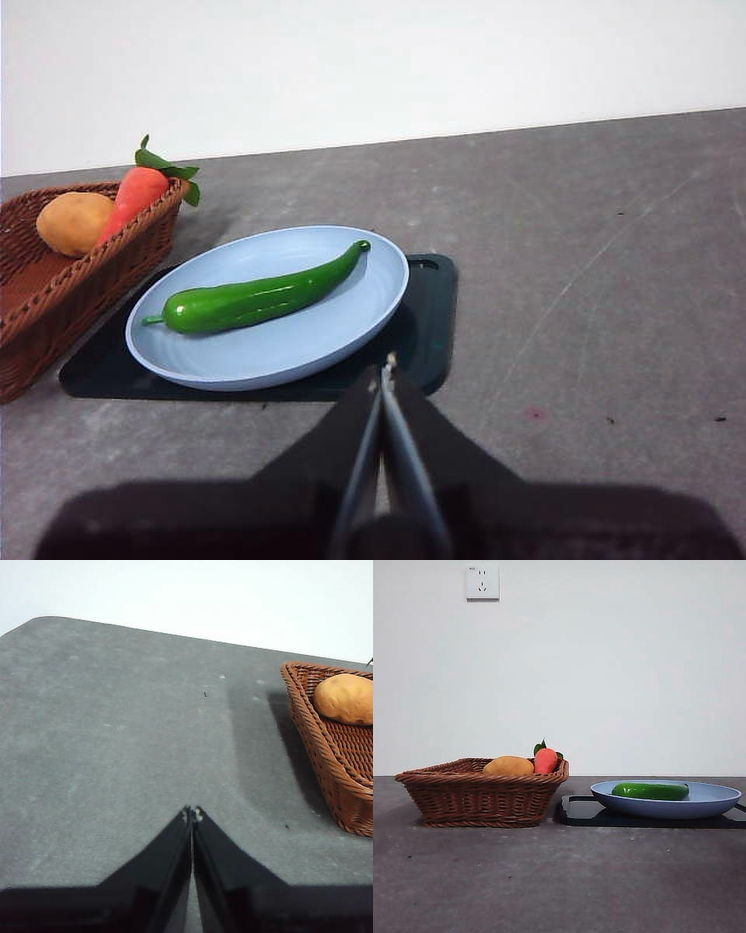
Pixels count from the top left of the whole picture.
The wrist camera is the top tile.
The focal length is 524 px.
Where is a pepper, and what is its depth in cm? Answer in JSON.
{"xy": [258, 296], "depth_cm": 37.1}
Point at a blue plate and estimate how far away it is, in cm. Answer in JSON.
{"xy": [351, 321], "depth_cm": 37.0}
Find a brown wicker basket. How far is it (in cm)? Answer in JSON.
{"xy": [47, 292], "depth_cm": 35.2}
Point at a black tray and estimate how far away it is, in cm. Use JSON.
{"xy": [433, 321], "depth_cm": 35.8}
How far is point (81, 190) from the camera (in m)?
0.537
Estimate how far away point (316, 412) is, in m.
0.310
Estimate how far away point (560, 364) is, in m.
0.313
